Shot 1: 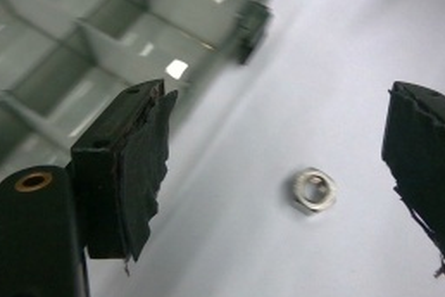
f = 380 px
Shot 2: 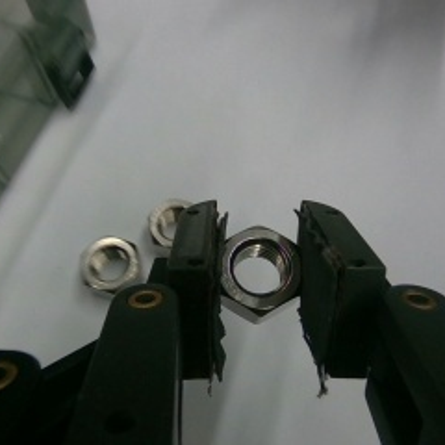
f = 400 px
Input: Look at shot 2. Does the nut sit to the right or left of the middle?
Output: left
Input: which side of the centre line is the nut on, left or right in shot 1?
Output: right
